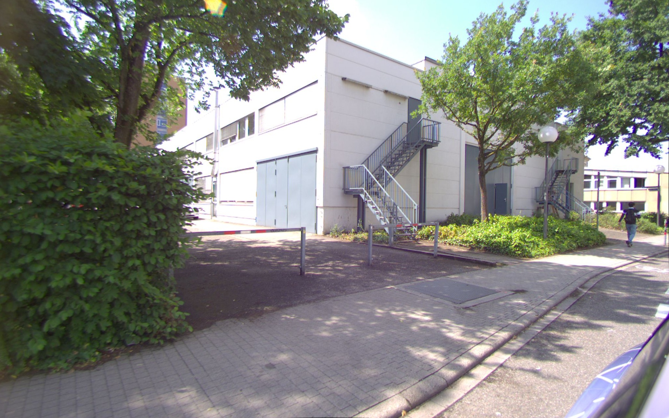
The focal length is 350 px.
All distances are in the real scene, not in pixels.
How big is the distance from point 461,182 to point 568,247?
889cm

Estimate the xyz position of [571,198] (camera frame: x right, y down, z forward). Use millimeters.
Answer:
(18854, -511, 27001)

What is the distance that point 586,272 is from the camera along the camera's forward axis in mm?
7661

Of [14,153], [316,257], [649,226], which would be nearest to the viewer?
[14,153]

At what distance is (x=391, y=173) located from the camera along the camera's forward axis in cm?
1355

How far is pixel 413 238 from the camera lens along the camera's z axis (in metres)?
12.5

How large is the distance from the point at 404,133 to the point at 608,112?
1715 cm

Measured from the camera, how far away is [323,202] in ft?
45.6

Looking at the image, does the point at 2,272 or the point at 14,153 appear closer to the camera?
the point at 2,272

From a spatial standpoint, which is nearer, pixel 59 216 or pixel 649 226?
pixel 59 216

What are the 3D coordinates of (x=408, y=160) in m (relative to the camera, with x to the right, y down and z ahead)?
(3.42, -1.86, 15.13)

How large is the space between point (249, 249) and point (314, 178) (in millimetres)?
5595

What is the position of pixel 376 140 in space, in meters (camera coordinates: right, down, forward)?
(2.11, -2.79, 15.58)

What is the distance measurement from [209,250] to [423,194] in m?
10.8

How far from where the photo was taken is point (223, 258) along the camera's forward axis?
792 centimetres

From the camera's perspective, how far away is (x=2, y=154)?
9.77 ft

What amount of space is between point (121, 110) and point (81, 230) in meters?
4.80

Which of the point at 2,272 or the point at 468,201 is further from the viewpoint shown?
the point at 468,201

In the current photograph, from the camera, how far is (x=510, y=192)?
2329 cm

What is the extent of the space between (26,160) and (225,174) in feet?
68.0

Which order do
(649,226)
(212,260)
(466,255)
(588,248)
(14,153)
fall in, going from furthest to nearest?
(649,226) > (588,248) > (466,255) > (212,260) > (14,153)

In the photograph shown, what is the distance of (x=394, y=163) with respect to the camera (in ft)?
53.2

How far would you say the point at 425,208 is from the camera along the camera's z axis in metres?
16.5
